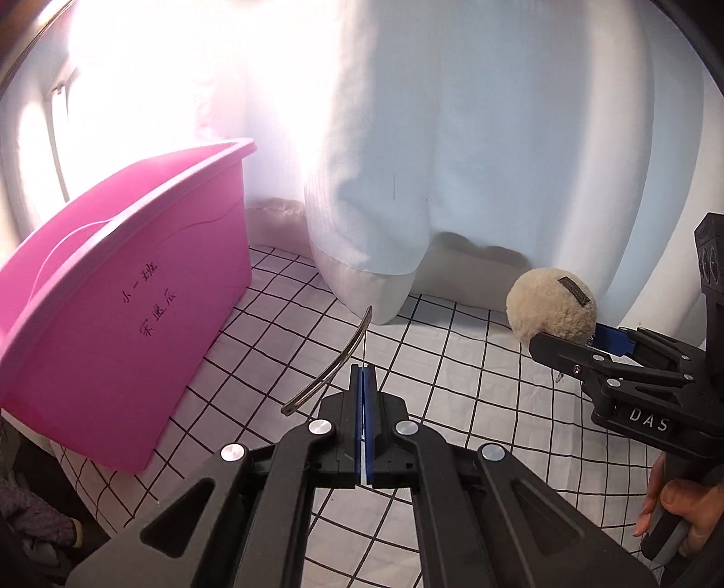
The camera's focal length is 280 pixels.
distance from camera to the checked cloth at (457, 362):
28 centimetres
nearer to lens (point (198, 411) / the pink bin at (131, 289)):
the pink bin at (131, 289)
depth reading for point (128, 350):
14 centimetres
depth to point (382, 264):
27 centimetres
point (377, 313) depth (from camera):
31 centimetres
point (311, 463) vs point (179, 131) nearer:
point (311, 463)
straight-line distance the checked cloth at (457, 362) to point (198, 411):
27 centimetres
